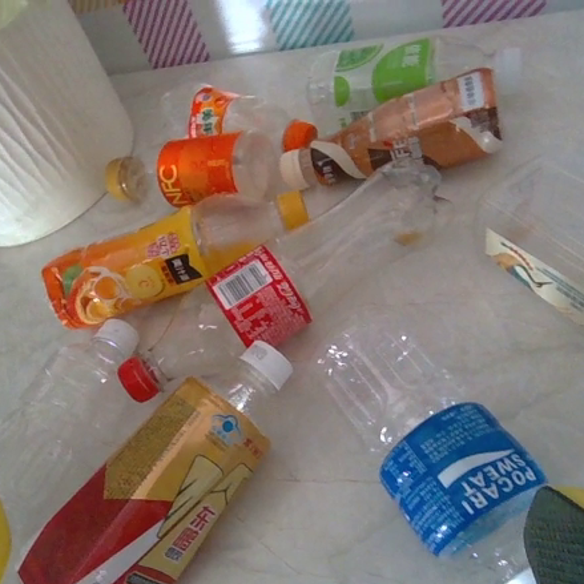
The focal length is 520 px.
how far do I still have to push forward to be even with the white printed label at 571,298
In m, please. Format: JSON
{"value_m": 0.189}

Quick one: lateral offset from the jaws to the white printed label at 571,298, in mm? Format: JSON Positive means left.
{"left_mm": -166}

